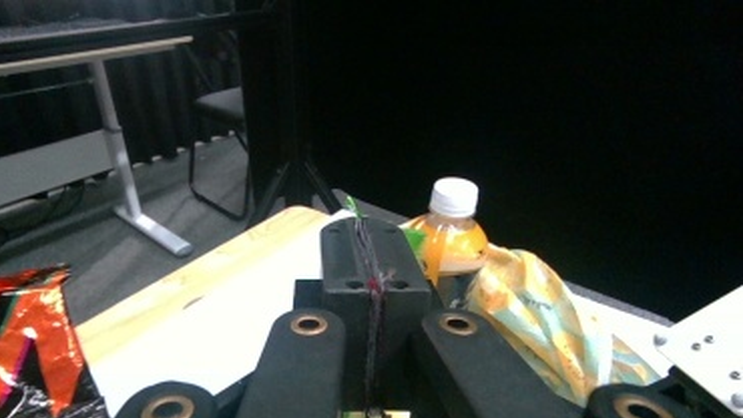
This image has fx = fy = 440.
Is the white cap at x=450, y=201 under 0.05 m across? Answer: Yes
Tell me the move, in the camera's own directions (left/right, up/down, forward/back), that brings the orange juice bottle at x=454, y=244 to where the white cap at x=450, y=201 is. Answer: Left: 0.005 m / up: 0.029 m / back: 0.008 m
